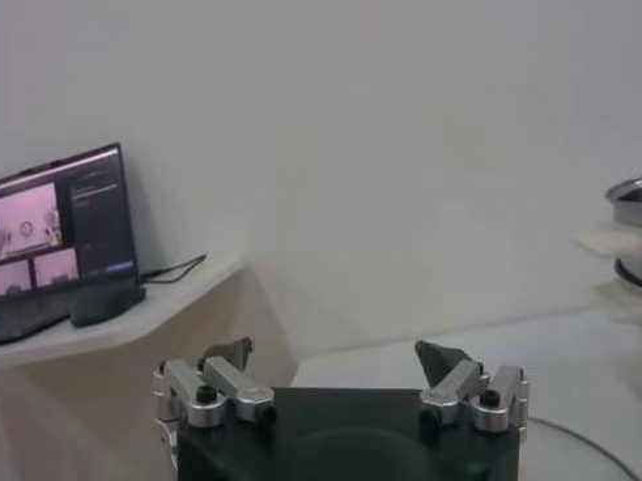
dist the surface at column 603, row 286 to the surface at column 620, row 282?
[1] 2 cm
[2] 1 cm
1

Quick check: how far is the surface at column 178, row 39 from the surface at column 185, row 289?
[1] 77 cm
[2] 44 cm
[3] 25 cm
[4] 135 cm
2

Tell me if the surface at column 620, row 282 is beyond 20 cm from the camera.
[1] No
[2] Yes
2

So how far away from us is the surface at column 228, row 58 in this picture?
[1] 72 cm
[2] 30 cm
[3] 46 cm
1

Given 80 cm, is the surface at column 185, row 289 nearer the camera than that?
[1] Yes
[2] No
1

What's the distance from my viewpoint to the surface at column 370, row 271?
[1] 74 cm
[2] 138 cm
1

